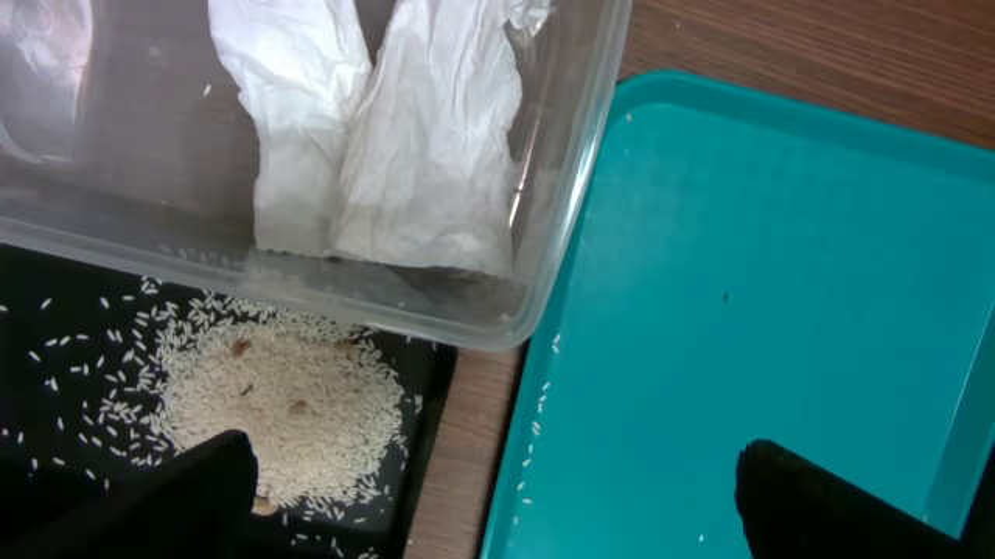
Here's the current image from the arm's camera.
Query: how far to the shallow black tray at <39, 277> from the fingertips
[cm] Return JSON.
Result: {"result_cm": 31.4}
